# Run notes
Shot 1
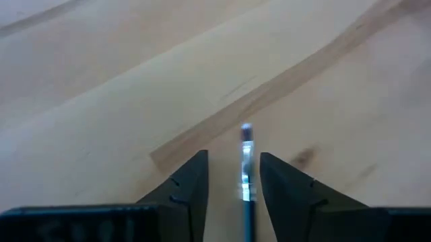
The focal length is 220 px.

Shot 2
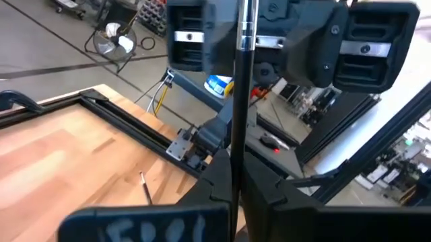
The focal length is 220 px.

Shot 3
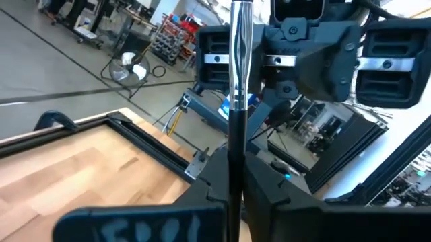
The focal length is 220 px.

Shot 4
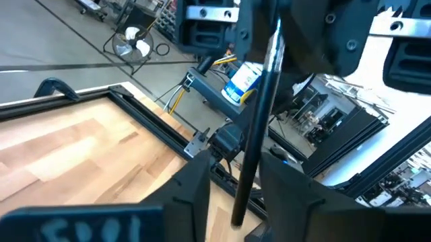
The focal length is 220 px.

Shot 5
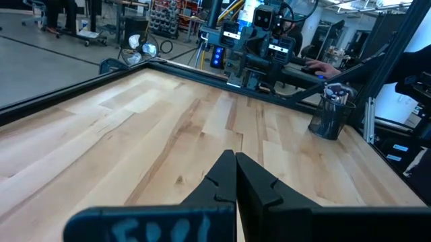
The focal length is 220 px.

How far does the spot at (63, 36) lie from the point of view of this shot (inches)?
107.9 inches

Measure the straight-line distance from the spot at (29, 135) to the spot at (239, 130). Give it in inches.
11.6 inches

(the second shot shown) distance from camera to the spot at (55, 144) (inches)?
18.0 inches

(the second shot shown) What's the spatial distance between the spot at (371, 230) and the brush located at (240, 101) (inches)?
2.4 inches

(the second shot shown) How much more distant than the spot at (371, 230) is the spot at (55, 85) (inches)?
75.8 inches

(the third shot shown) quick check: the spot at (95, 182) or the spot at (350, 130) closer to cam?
The spot at (95, 182)

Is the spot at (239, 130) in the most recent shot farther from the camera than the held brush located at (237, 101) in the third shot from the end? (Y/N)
Y

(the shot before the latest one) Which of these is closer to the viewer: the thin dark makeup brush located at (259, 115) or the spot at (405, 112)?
The thin dark makeup brush located at (259, 115)

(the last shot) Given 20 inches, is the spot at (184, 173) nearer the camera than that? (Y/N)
Y

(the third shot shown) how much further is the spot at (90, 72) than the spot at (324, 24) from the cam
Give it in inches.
109.3 inches

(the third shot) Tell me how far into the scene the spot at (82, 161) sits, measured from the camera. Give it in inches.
19.1 inches

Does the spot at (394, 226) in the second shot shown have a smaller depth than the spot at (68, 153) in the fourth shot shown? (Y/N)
Y

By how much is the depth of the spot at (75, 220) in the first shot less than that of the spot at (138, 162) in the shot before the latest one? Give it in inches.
19.1 inches

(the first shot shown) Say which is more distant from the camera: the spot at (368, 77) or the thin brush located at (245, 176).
The spot at (368, 77)

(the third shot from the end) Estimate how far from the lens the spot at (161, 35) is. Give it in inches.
178.9 inches

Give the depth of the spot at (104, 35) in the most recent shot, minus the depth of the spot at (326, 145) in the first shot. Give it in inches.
119.3 inches

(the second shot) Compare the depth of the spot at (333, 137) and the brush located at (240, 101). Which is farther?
The spot at (333, 137)

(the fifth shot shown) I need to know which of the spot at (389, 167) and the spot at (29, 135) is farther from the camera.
The spot at (389, 167)

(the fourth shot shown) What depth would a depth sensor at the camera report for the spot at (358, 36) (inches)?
4.4 inches

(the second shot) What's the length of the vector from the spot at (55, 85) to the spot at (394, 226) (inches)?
97.2 inches

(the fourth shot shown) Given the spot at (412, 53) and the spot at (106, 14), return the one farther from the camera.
The spot at (106, 14)

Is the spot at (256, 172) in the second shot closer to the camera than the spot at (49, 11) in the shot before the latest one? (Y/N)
Y

